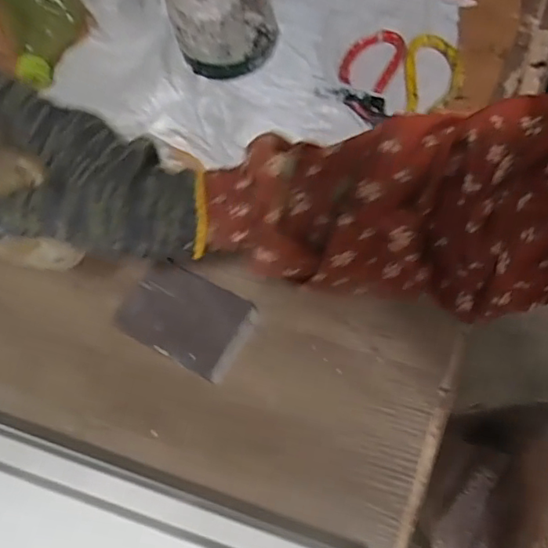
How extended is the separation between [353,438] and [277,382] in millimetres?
76

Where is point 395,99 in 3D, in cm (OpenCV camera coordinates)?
(11.7, -16.5, 52.4)

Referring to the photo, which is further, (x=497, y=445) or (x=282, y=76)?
(x=282, y=76)

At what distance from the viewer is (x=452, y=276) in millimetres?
339

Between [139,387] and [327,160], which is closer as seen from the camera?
[327,160]

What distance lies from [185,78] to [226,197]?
31.4 cm

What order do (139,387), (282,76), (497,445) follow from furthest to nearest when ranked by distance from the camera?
(282,76), (497,445), (139,387)

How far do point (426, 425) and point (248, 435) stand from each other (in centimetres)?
14.0

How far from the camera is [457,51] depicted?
1.748ft

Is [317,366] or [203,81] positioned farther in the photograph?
[203,81]

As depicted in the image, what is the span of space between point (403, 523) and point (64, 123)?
33.8 cm

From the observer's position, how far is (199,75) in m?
0.582

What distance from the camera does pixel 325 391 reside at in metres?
0.422

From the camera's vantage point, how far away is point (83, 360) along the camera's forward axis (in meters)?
0.462

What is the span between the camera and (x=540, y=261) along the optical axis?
256mm

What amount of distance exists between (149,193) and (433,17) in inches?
15.90

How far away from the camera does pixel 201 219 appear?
316 millimetres

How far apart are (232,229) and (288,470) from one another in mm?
195

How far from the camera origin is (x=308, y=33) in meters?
0.585

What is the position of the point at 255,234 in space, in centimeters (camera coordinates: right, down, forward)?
(-1.0, -2.2, 31.8)

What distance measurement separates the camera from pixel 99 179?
28.9cm

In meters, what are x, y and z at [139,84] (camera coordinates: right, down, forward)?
(-0.131, -0.185, 0.570)

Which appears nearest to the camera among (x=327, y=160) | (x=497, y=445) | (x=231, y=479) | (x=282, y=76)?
(x=327, y=160)
